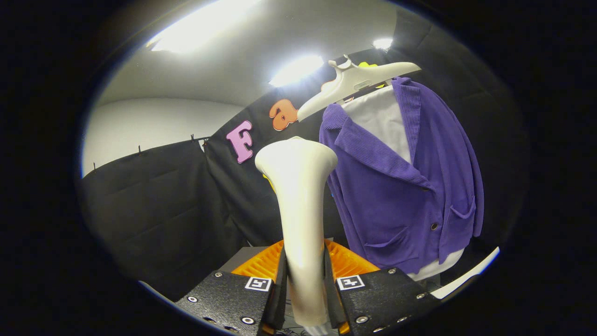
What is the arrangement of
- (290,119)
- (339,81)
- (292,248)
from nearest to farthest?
(292,248), (339,81), (290,119)

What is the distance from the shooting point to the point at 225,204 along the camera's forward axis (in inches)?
43.66

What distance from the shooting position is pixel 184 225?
784 millimetres

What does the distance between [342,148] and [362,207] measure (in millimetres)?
160

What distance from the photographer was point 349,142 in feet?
0.937

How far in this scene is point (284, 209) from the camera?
11.8 centimetres

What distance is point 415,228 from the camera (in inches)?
10.77

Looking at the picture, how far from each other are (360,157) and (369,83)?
21.2 cm

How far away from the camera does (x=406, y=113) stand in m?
0.235

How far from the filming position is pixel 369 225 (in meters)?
0.322

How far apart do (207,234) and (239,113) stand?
1.111 metres

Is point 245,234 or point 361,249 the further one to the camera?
point 245,234

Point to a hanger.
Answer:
(354, 84)

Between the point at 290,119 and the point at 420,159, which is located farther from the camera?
the point at 290,119

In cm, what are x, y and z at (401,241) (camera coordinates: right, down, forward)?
(24.6, 19.3, 29.1)

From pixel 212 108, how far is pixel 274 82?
1.393 metres

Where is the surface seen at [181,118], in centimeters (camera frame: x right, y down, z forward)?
(-165.7, -86.5, 144.9)

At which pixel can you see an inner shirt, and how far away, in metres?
(380, 116), 0.277 metres

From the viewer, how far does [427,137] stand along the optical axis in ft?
0.746
